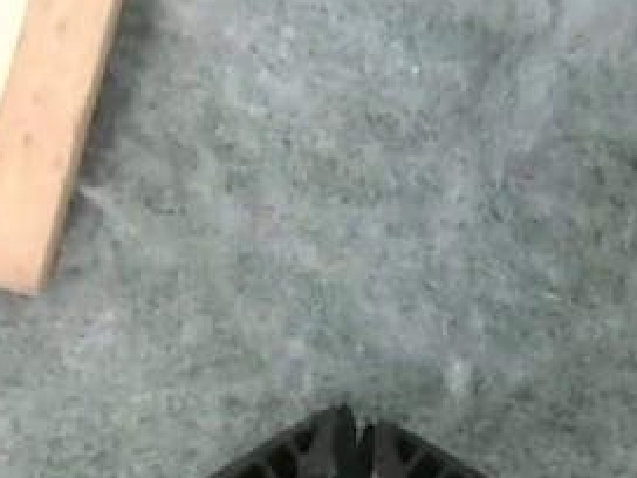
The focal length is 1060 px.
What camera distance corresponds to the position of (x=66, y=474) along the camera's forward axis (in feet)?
0.431

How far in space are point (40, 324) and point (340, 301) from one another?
3.7cm

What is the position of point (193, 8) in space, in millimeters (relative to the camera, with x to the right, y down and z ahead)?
(-16, -30, 143)

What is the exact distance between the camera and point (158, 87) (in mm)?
140

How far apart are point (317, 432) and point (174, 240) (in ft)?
0.105

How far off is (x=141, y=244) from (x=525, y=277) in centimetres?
5.1

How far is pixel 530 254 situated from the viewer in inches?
5.65

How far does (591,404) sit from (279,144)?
0.180 ft

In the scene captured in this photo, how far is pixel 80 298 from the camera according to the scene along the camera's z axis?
135 mm

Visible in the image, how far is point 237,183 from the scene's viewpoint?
0.140 meters

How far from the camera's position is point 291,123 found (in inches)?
5.59

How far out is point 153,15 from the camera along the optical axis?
14.2 centimetres

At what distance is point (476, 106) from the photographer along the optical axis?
14.6 cm

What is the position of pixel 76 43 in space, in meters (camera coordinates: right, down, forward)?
(-0.030, -0.024, 0.137)

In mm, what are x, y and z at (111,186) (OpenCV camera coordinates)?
(-26, -7, 138)

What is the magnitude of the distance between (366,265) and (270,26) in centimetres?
3.4

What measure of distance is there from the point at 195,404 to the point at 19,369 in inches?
0.84

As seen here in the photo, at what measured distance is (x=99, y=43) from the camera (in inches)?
5.41
